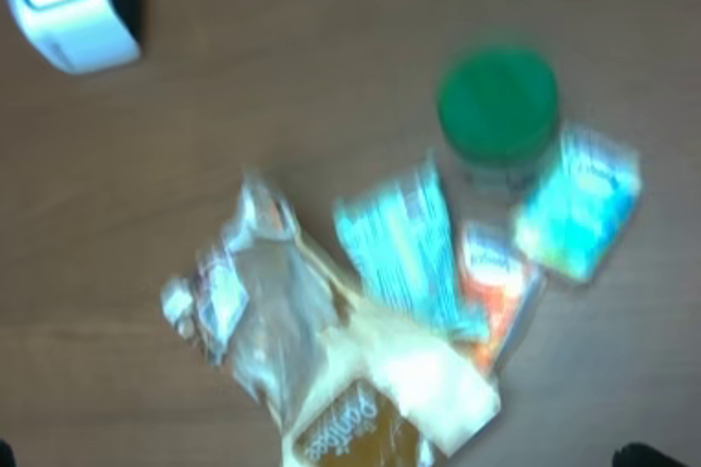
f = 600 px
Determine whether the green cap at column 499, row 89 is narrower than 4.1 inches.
yes
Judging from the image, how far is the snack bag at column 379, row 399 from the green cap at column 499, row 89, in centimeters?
Straight line: 18.5 centimeters.
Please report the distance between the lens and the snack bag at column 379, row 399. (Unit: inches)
I'd say 12.9 inches.
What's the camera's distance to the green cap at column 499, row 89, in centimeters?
It's about 33.2 centimeters away.
